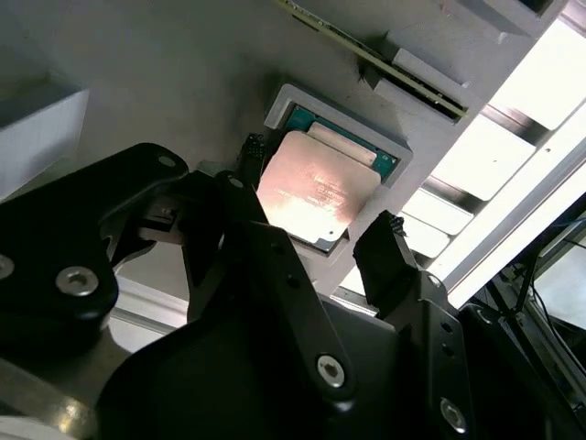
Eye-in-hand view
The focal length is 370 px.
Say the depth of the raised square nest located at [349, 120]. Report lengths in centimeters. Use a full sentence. In this image, the depth of the raised square nest located at [349, 120] is roughly 13.6cm.
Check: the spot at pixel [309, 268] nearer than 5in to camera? nope
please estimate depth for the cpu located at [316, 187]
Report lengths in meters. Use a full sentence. From where the picture was taken, the cpu located at [316, 187] is about 0.146m away.
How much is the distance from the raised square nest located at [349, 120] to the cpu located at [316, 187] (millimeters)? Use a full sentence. The distance of the raised square nest located at [349, 120] from the cpu located at [316, 187] is about 29mm.
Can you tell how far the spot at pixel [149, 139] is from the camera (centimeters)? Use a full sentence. Looking through the camera, the spot at pixel [149, 139] is about 15.3cm away.
